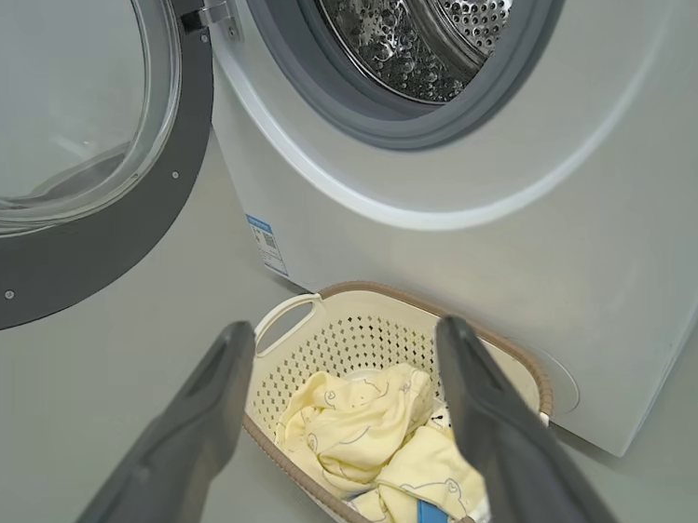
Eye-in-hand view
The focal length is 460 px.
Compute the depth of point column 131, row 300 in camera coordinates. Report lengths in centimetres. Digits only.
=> 84.0
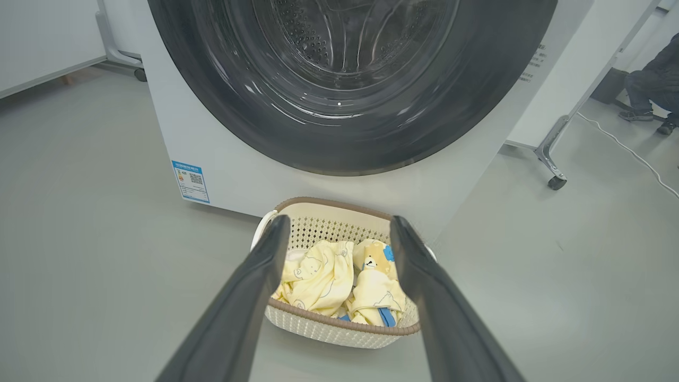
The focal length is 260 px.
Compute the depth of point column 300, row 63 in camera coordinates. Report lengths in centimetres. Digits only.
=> 41.4
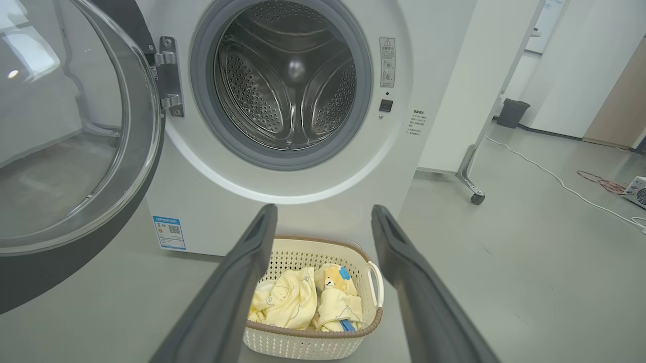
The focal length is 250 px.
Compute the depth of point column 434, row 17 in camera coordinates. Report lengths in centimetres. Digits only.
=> 38.2
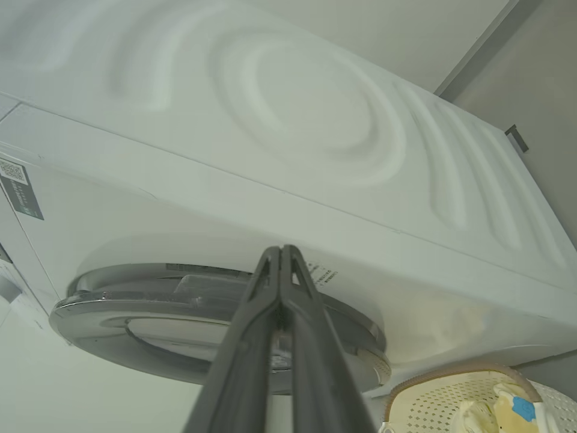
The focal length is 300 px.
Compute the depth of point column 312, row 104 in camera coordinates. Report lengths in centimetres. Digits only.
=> 34.9
